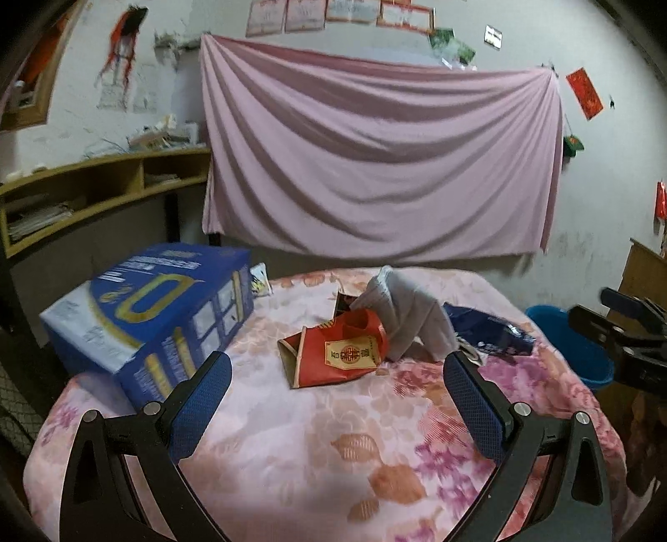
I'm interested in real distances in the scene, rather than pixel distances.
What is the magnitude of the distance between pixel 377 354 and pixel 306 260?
112.5 cm

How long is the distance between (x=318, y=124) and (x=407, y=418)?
3.592 ft

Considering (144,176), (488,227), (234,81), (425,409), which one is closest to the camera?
(425,409)

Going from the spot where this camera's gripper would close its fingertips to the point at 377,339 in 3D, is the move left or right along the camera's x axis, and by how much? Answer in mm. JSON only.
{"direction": "right", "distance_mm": 34}

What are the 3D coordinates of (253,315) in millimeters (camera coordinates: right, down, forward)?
(-89, 38, 271)

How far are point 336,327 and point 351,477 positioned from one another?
129 mm

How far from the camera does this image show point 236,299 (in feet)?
0.760

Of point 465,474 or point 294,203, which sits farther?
point 294,203

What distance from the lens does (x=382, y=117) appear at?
0.933 m

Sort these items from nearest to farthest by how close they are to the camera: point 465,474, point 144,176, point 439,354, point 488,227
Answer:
point 465,474 → point 439,354 → point 144,176 → point 488,227

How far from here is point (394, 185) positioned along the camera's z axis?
105.0 centimetres

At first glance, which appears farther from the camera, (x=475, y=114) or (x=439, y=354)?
(x=475, y=114)

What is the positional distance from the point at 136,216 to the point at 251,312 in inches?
45.13

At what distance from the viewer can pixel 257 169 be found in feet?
3.270

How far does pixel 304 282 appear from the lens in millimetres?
366

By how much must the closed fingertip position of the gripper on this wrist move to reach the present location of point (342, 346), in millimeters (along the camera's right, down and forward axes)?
(6, 20, 80)

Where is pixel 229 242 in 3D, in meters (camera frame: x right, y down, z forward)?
(-0.552, -0.207, 1.263)

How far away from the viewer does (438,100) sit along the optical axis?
33.75 inches

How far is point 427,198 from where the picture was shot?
1.064m

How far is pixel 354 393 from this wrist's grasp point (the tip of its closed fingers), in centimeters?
7.8

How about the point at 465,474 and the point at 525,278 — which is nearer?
the point at 465,474

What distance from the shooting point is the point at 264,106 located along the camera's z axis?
90.3 cm

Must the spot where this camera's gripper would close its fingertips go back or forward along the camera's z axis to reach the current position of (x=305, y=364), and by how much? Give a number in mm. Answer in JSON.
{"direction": "forward", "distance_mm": 59}

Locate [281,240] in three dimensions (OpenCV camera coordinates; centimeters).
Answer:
(-23.7, -18.3, 112.2)

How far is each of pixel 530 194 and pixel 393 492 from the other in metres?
1.403

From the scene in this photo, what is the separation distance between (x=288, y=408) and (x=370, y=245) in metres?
1.018

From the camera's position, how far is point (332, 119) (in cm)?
93.2
